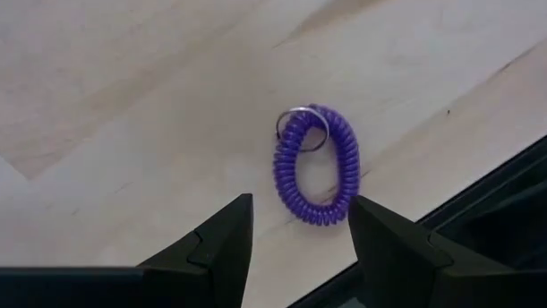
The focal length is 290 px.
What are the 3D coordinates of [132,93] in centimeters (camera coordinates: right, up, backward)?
(-5.9, 2.5, -12.2)

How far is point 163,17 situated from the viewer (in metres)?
0.12

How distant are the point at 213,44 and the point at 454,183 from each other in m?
0.15

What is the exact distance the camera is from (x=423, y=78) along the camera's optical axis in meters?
0.14

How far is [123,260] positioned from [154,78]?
94 mm

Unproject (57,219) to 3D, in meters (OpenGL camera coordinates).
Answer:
(-0.101, -0.031, -0.134)

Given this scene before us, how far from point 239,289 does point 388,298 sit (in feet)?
0.13

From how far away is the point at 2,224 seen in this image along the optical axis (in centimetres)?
13.0

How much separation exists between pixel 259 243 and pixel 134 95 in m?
0.10

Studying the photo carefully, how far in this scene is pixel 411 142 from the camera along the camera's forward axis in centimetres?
15.4

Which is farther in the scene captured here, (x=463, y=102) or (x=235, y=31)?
(x=463, y=102)

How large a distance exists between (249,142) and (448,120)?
0.347 ft

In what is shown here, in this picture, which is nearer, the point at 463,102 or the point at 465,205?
the point at 463,102

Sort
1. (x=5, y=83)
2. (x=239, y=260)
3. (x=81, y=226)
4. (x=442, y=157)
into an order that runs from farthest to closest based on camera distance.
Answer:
(x=442, y=157) > (x=81, y=226) > (x=5, y=83) > (x=239, y=260)

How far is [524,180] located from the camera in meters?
0.17

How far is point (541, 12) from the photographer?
142 millimetres

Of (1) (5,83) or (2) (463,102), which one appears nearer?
(1) (5,83)

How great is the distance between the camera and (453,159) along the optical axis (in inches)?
6.38

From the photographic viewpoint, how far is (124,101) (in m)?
0.12

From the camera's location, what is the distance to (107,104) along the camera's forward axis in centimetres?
12.2

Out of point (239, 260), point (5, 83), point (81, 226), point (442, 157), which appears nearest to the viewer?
point (239, 260)

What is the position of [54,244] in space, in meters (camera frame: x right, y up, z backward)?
(-0.106, -0.044, -0.138)

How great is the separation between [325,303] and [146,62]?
16.6 centimetres
